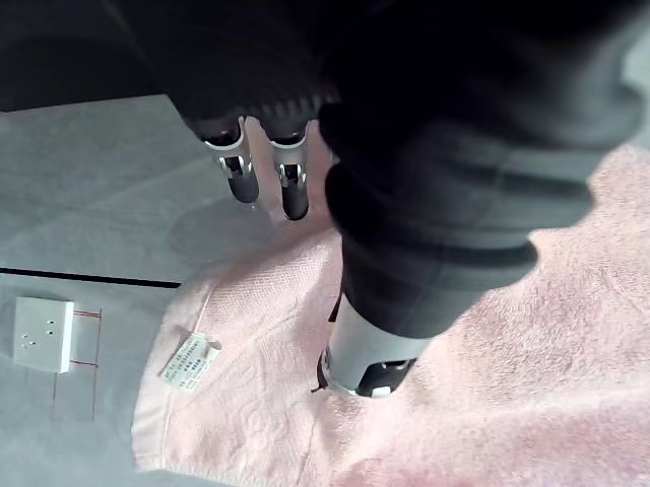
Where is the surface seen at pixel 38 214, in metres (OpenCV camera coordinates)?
(-0.335, -0.044, 0.348)

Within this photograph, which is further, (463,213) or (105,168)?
(105,168)

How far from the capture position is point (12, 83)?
0.34m

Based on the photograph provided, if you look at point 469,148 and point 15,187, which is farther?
point 15,187

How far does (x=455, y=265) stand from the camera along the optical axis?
2.48 inches

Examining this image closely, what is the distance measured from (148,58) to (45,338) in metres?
0.40

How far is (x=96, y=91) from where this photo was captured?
0.34 metres

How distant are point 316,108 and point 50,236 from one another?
412mm

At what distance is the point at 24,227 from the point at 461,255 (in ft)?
1.57

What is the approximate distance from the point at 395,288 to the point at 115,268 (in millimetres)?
350

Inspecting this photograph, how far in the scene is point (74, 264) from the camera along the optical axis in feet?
1.10

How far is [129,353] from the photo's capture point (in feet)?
1.02

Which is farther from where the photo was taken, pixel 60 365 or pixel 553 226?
pixel 60 365

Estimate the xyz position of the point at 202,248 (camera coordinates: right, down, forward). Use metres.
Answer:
(-0.129, -0.005, 0.303)

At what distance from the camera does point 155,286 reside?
31.4 centimetres

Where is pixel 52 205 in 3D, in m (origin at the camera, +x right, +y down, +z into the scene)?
(-0.315, -0.054, 0.345)

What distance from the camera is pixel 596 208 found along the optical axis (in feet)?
0.71

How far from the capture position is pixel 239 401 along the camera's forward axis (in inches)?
10.75

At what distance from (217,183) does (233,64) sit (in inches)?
9.99

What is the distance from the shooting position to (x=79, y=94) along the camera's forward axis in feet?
1.12
